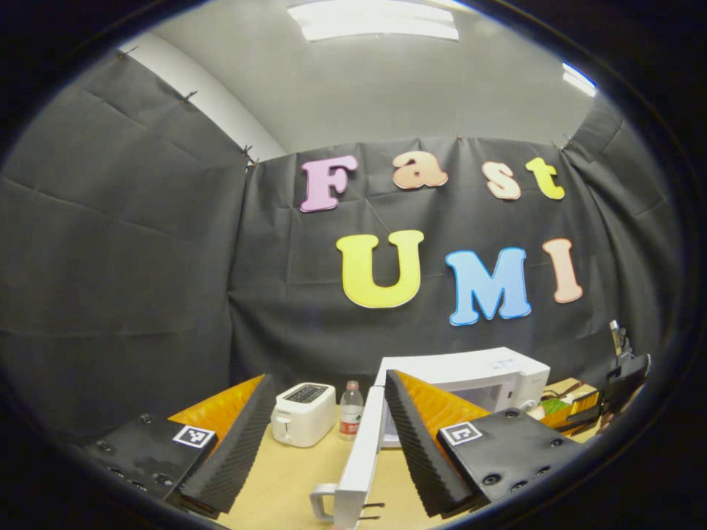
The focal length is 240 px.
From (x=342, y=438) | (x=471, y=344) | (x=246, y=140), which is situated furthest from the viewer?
(x=246, y=140)

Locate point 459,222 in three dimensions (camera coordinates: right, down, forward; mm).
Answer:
(459, -204, 923)

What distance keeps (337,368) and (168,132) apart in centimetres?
136.0

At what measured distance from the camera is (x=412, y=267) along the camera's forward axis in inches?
35.14

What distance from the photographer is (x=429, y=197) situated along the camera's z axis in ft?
3.223

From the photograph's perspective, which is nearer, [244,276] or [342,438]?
[342,438]

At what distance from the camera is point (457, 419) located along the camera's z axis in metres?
0.077

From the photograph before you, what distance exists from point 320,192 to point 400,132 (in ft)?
5.753

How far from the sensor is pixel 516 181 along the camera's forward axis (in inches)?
36.74

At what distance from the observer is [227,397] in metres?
0.098

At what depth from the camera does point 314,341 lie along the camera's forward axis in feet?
2.797

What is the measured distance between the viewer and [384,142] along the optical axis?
1150 mm

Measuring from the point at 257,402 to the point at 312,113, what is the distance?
8.906 ft

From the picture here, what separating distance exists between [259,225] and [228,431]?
1092 millimetres

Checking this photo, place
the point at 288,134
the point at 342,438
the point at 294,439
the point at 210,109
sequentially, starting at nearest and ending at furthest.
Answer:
the point at 294,439
the point at 342,438
the point at 210,109
the point at 288,134

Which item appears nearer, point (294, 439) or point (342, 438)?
point (294, 439)

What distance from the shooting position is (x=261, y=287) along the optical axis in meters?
0.929

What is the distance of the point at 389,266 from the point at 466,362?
503 mm

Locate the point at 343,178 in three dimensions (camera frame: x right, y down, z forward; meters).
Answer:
(-0.041, -0.489, 1.102)

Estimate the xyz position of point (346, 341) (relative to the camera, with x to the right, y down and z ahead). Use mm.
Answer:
(-21, 327, 840)

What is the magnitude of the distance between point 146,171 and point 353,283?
3.186ft

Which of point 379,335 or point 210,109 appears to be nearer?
point 379,335

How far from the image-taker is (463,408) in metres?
0.087
